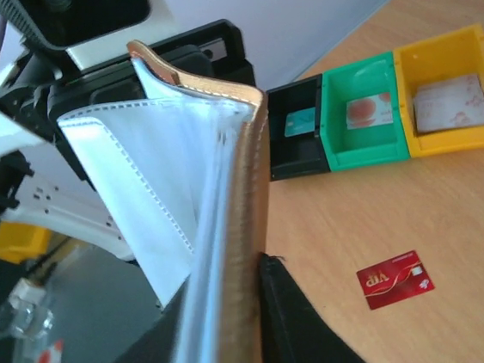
Q: Which object would measure longer with a ruler, the red credit card or the yellow bin seen at <458, 53>? Format: JSON
A: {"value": "yellow bin"}
Q: Along the camera's axes, how far is it from the red credit card seen at <395, 279> to the yellow bin seen at <458, 53> in each of left/right, up/down and forward/back? Give it in mm. Use signs: + is right and up and forward. Format: JSON
A: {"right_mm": 129, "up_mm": 320, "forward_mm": 68}
